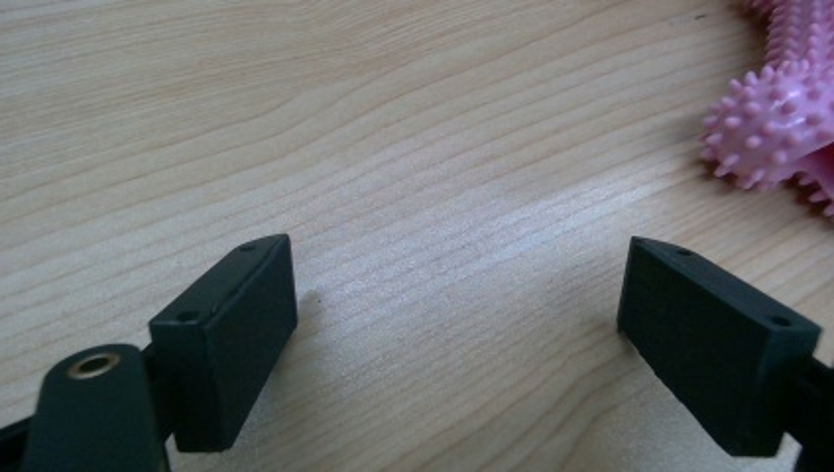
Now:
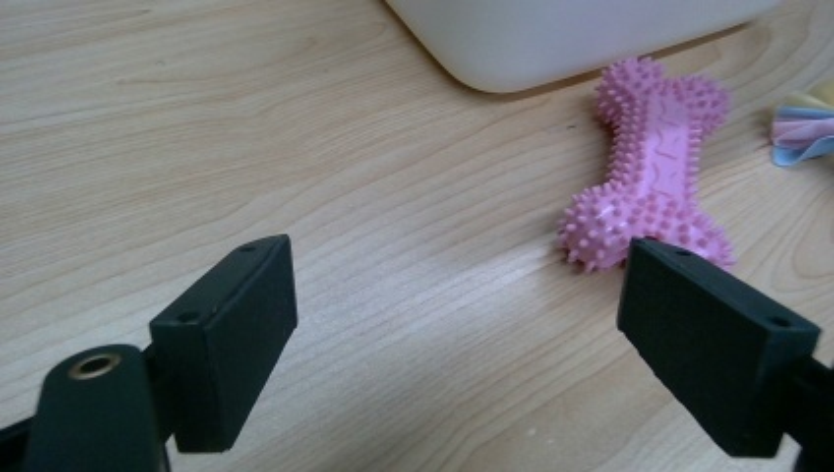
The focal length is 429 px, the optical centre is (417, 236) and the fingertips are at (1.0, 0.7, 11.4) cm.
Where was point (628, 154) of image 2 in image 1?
[812, 26]
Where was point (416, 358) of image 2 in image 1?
[511, 292]
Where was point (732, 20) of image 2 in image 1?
out of view
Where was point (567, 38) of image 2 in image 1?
out of view
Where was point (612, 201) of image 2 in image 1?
[804, 81]
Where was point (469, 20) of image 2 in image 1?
out of view
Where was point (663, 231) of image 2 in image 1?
out of view
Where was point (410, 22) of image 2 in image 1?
out of view
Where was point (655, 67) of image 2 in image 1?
out of view
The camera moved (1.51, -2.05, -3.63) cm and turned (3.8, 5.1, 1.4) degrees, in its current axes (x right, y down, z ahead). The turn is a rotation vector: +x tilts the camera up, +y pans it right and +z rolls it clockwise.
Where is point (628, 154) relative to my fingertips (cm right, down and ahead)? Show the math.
Match in image 1: (812, 26)
Lens distortion: small
Without the rotation = (812, 26) rotated by (-3.8, -5.1, -1.4) degrees = (733, 65)
Shift in x = 733 − 628 = 105 px
Pixels from centre = 733 − 417 = 316 px
Depth = (focal length × move right − pixels from centre × move ahead) ÷ shift = (429 × 1.51 − 316 × (-3.63)) ÷ 105 = (647.79 − (-1147.08)) ÷ 105 = 1794.87 ÷ 105 = 17.1 cm
Right of the camera = (x − centre x) × depth ÷ focal length = (628 − 417) × 17.1 ÷ 429 = 8.4 cm
Down from the camera = (y − centre y) × depth ÷ focal length = (154 − 236) × 17.1 ÷ 429 = -3.3 cm
From the fingertips = (right, down, depth) − fingertips = (8.4, -3.3, 17.1) − (1.0, 0.7, 11.4) = (7.4, -4.0, 5.7) cm
Between the fingers? no
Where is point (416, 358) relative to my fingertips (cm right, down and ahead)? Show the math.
Match in image 1: (511, 292)
Lens distortion: small
Without the rotation = (511, 292) rotated by (-3.8, -5.1, -1.4) degrees = (474, 318)
Shift in x = 474 − 416 = 58 px
Pixels from centre = 474 − 417 = 57 px
Depth = (focal length × move right − pixels from centre × move ahead) ÷ shift = (429 × 1.51 − 57 × (-3.63)) ÷ 58 = (647.79 − (-206.91)) ÷ 58 = 854.7 ÷ 58 = 14.7 cm
Right of the camera = (x − centre x) × depth ÷ focal length = (416 − 417) × 14.7 ÷ 429 = 0.0 cm
Down from the camera = (y − centre y) × depth ÷ focal length = (358 − 236) × 14.7 ÷ 429 = 4.2 cm
From the fingertips = (right, down, depth) − fingertips = (0.0, 4.2, 14.7) − (1.0, 0.7, 11.4) = (-1.0, 3.5, 3.3) cm
Between the fingers? no
